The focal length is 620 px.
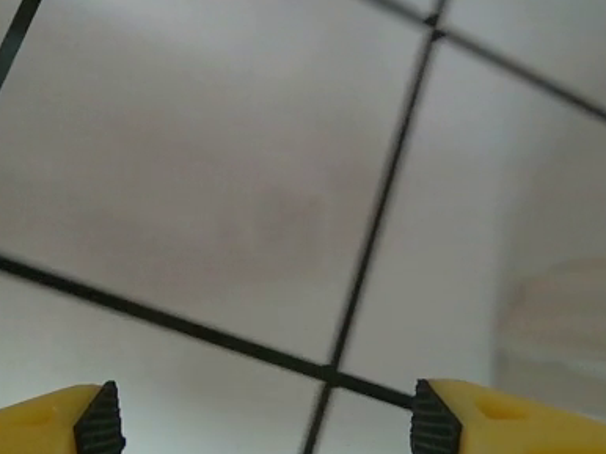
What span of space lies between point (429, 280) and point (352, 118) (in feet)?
0.157

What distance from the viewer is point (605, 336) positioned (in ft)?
0.484

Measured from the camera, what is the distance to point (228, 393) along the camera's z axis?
0.149 metres

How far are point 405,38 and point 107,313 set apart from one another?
4.26 inches

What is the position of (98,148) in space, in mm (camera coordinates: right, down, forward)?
(-48, -18, 141)

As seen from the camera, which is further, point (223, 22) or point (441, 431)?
point (223, 22)

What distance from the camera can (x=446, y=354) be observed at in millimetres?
171

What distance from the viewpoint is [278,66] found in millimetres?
158

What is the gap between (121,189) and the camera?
0.466 feet

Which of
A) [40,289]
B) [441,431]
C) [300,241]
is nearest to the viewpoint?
[441,431]

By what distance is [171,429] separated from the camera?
14.4 cm

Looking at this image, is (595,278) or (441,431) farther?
(595,278)

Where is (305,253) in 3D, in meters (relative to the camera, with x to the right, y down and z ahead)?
(0.000, 0.007, 0.158)

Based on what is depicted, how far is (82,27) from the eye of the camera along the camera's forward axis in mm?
141

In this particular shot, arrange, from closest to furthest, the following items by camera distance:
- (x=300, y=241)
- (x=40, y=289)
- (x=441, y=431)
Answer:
1. (x=441, y=431)
2. (x=40, y=289)
3. (x=300, y=241)

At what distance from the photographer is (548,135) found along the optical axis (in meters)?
0.189

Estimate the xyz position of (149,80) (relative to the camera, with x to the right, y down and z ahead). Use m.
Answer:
(-0.037, -0.035, 0.146)

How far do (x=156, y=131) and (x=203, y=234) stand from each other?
0.027 m

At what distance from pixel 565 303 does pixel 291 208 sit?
7.4 cm

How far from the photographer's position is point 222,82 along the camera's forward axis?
0.153 m

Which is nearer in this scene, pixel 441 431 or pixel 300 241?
pixel 441 431

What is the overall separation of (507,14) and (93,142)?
12.7cm

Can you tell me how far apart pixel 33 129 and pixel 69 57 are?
0.019 meters
